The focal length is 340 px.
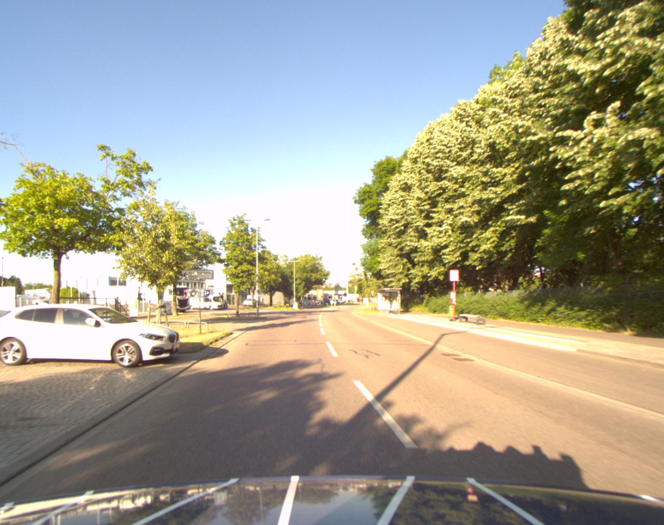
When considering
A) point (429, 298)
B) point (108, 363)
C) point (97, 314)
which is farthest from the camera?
point (429, 298)

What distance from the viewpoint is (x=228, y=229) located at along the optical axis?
31.2 meters

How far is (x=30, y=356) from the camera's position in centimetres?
693

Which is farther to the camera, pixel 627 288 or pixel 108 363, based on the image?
pixel 627 288

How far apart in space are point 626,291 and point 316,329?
13.1 m

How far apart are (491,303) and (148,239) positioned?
2036cm

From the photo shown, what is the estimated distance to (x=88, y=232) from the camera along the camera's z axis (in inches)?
586

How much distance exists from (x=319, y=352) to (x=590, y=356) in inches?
283

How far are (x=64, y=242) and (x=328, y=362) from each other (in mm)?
13189

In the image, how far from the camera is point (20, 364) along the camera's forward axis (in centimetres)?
690

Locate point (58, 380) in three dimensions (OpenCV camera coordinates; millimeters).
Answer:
(-5712, 2435, 6309)

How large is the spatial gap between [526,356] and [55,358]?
39.9 ft

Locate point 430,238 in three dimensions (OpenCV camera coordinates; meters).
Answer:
(8.05, -1.88, 30.11)

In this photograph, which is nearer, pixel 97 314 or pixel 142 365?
pixel 142 365

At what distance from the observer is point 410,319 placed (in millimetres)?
23911

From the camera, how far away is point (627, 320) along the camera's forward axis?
13895 mm

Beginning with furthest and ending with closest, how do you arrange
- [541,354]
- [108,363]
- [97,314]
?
[541,354], [97,314], [108,363]

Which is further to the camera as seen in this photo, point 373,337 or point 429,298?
point 429,298

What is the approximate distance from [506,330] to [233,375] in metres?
12.5

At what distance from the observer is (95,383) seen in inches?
245

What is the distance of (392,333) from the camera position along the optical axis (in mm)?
16492

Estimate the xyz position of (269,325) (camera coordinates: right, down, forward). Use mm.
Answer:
(-4139, 4101, 21572)

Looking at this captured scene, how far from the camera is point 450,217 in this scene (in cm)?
2552
